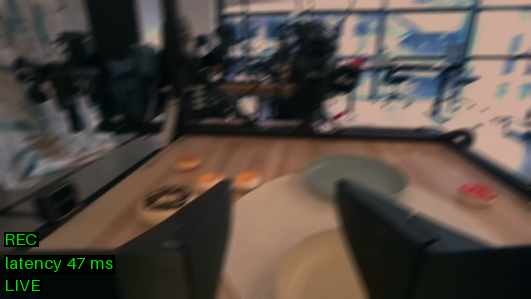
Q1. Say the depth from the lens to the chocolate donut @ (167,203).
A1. About 39.6 cm.

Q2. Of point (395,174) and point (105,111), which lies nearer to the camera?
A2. I'd say point (395,174).

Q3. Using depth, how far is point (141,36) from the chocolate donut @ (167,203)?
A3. My estimate is 346.8 cm.

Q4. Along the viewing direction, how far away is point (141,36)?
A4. Estimated at 325.0 cm.

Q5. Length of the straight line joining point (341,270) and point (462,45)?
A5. Straight line: 493.2 cm.

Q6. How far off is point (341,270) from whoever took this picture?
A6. The depth is 30.1 cm.

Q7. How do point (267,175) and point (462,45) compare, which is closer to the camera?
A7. Point (267,175) is nearer the lens.

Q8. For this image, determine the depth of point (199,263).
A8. 6.5 cm, roughly.

